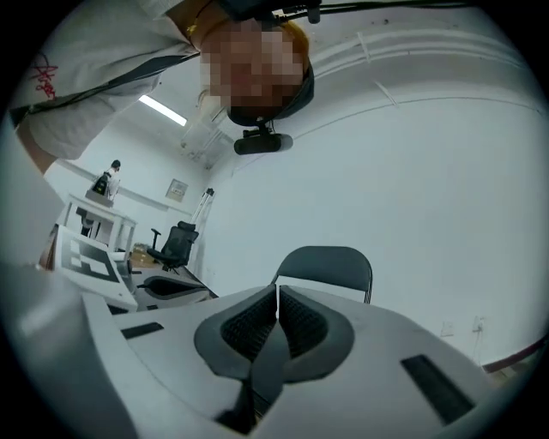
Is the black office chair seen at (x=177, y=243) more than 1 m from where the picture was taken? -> Yep.
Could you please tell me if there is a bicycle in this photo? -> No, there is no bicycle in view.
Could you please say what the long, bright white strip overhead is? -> It is a ceiling light.
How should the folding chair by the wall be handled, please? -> Please hold it firmly by its frame and keep fingers clear of the folding joints.
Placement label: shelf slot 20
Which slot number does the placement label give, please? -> Slot 20
